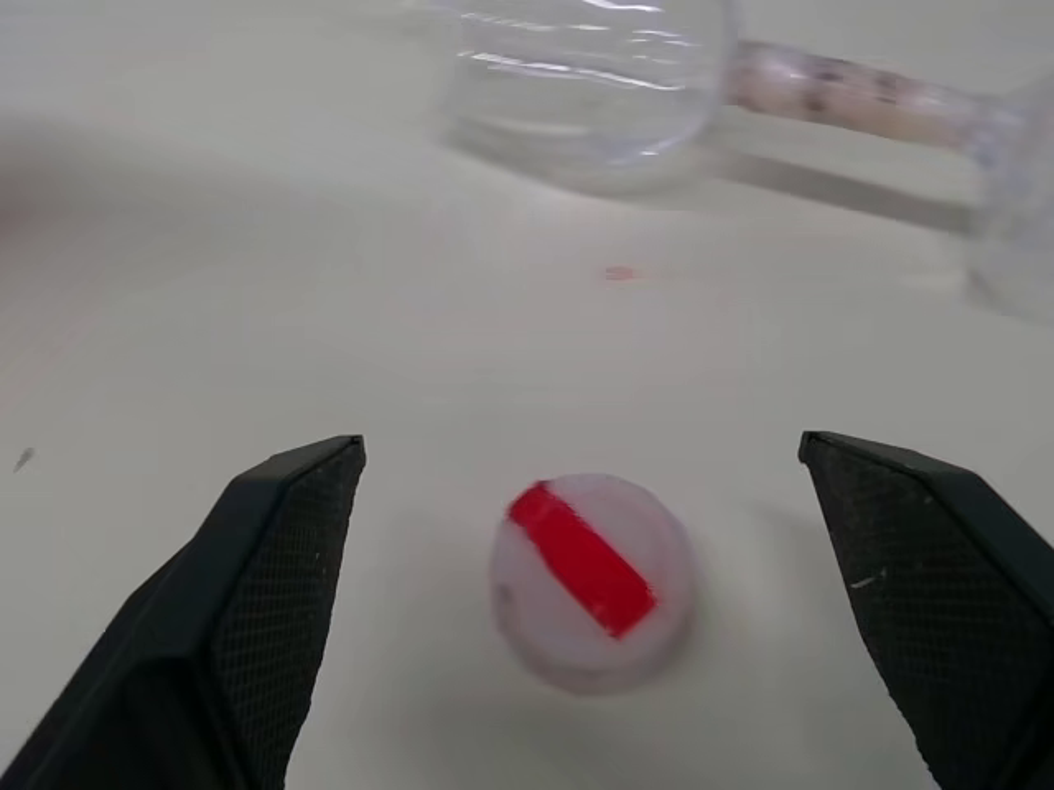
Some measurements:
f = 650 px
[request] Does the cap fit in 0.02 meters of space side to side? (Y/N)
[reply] N.
